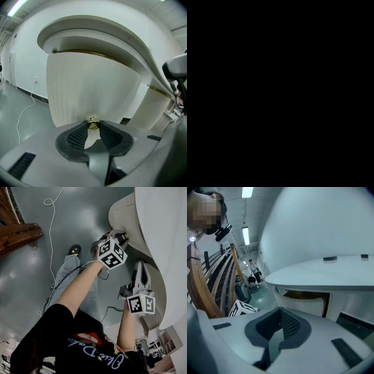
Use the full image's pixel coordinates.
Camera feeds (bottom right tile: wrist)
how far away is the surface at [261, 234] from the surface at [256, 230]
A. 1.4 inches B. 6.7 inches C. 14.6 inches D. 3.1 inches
C
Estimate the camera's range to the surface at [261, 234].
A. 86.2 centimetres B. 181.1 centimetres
B
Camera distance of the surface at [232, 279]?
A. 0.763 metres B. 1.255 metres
B
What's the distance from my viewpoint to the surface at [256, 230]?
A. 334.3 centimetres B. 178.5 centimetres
B
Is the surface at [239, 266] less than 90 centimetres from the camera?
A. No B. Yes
A
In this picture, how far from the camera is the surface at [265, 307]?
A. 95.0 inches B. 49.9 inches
B
